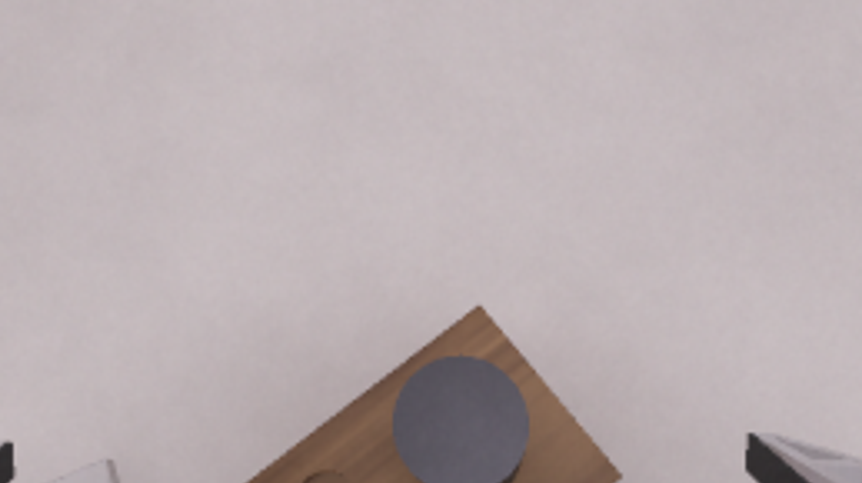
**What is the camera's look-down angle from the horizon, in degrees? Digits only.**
70

